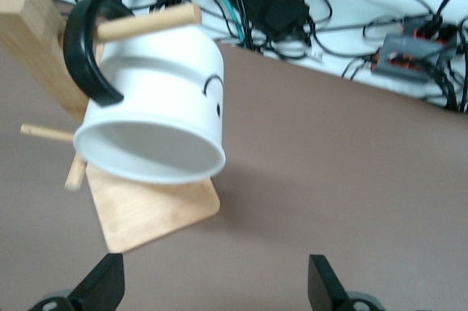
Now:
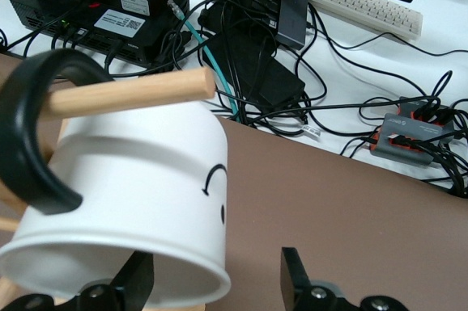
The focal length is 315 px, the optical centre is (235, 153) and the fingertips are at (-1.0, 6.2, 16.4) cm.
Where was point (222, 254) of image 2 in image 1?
[218, 135]
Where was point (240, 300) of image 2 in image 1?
[248, 201]
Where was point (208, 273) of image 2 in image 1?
[209, 146]
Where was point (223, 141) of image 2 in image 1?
[218, 58]
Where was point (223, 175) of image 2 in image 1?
[219, 84]
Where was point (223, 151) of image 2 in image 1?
[219, 66]
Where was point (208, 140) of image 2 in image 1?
[206, 57]
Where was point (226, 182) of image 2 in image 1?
[222, 90]
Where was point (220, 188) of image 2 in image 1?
[216, 92]
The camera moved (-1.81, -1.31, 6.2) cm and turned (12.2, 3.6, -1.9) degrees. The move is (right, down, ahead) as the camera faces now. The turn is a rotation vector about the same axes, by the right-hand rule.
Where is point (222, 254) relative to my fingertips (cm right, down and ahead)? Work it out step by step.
In image 1: (218, 135)
Lens distortion: small
Corrected for the turn = (218, 135) rotated by (-12.2, -3.6, 1.9) degrees = (197, 202)
Disparity in y = 202 - 254 = -52 px
Pixels from centre = 202 - 153 = 49 px
Depth = (focal length × move down - pixels from centre × move ahead) / disparity = (315 × (-1.31) - 49 × 6.2) / (-52) = (-412.65 - 303.8) / (-52) = -716.45 / (-52) = 13.8 cm
Right of the camera = (x - centre x) × depth / focal length = (222 - 235) × 13.8 / 315 = -0.6 cm
Down from the camera = (y - centre y) × depth / focal length = (254 - 153) × 13.8 / 315 = 4.4 cm
From the fingertips = (right, down, depth) - fingertips = (-0.6, 4.4, 13.8) - (-1.0, 6.2, 16.4) = (0.4, -1.8, -2.6) cm
Between the fingers? no
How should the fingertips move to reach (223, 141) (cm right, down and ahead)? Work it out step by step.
In image 1: (218, 58)
Lens distortion: small
Corrected for the turn = (218, 58) rotated by (-12.2, -3.6, 1.9) degrees = (201, 127)
Disparity in x = 201 - 223 = -22 px
Pixels from centre = 201 - 235 = -34 px
Depth = (focal length × move right - pixels from centre × move ahead) / disparity = (315 × (-1.81) - (-34) × 6.2) / (-22) = (-570.15 - (-210.8)) / (-22) = -359.35 / (-22) = 16.3 cm
Right of the camera = (x - centre x) × depth / focal length = (223 - 235) × 16.3 / 315 = -0.6 cm
Down from the camera = (y - centre y) × depth / focal length = (141 - 153) × 16.3 / 315 = -0.6 cm
From the fingertips = (right, down, depth) - fingertips = (-0.6, -0.6, 16.3) - (-1.0, 6.2, 16.4) = (0.4, -6.8, -0.1) cm
Between the fingers? no
